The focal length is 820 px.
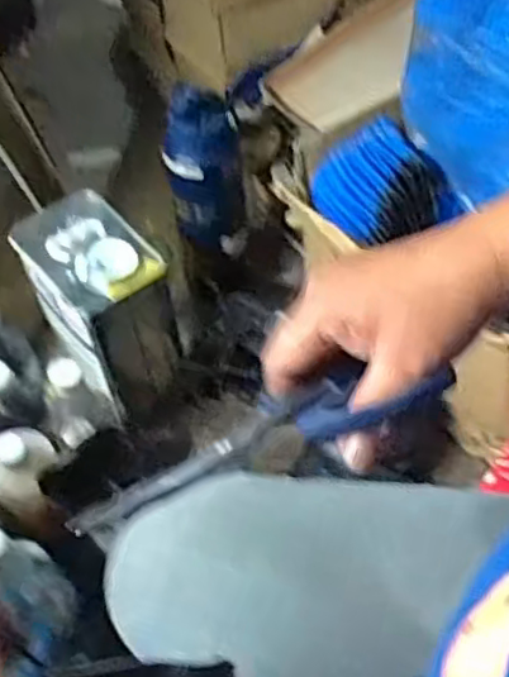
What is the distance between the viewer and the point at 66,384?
83.5 cm

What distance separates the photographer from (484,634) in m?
0.289

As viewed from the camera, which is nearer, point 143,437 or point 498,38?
point 498,38

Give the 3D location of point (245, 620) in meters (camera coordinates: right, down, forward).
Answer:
(-0.005, 0.152, 0.431)

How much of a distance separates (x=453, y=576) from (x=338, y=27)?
35.95 inches

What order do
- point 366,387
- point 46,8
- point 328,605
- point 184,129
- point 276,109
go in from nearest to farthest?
1. point 366,387
2. point 328,605
3. point 184,129
4. point 276,109
5. point 46,8

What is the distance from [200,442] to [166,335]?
0.146 m

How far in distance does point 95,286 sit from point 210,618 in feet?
1.576

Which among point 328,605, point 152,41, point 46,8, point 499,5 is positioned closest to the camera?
point 328,605

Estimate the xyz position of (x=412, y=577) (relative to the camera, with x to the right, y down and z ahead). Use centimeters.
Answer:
(8.3, 12.6, 41.9)

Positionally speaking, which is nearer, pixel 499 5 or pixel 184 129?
pixel 499 5

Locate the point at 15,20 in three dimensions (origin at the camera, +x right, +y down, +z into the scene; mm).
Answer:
(-437, -581, 1574)

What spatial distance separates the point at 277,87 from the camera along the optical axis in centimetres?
109.0

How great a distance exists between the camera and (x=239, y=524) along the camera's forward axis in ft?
1.459

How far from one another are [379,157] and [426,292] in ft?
1.794

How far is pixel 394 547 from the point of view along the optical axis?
433 mm

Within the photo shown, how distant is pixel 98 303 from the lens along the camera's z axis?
0.840m

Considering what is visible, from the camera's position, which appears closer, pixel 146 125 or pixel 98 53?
pixel 146 125

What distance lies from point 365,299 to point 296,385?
0.054 meters

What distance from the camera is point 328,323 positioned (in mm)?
374

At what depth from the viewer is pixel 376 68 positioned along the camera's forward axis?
1.127m

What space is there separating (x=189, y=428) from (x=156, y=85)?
566 mm

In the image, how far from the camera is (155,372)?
0.968 metres
